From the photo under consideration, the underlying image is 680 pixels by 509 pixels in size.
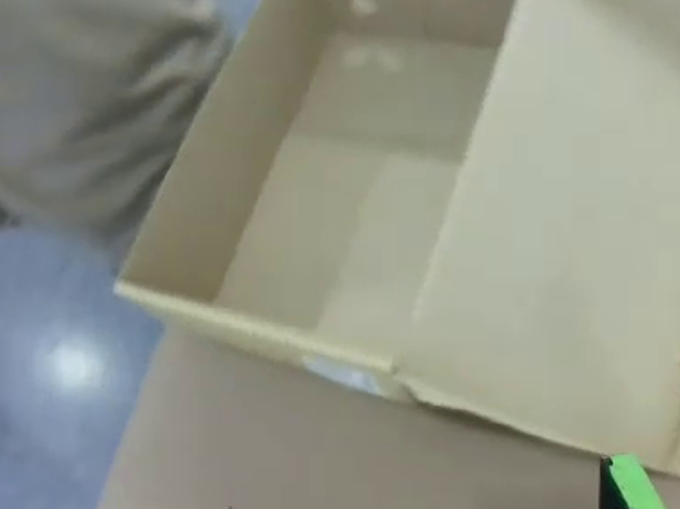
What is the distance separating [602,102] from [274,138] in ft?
0.942

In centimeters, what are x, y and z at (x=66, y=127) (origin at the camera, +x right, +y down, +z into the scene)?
(-26.4, -12.4, 59.1)

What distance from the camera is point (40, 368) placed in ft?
6.010

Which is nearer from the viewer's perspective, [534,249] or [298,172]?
[534,249]

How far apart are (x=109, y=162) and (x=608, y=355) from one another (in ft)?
1.685

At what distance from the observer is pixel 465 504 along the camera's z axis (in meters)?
0.429

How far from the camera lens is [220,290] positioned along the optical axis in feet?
1.811

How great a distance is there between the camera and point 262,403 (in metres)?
0.506

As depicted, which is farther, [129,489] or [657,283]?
[129,489]

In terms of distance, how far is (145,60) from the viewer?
62.9cm

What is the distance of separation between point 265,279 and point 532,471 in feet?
0.862

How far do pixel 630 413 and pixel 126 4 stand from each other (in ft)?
1.820

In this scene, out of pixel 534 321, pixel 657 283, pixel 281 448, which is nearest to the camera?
pixel 534 321

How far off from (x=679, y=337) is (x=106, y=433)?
1589mm

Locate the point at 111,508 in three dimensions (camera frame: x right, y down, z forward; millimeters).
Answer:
(-197, 214, 511)

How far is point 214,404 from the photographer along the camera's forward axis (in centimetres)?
51.9

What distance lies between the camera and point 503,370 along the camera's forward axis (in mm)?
370

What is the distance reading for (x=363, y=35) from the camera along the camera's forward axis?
62.2 centimetres

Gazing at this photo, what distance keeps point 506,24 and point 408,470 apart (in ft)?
1.234

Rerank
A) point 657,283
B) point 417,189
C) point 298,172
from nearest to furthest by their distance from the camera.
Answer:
point 657,283 → point 417,189 → point 298,172

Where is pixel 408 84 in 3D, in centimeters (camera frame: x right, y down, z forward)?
(6.2, -15.5, 58.3)

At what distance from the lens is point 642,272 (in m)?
0.412

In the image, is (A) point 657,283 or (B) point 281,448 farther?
(B) point 281,448
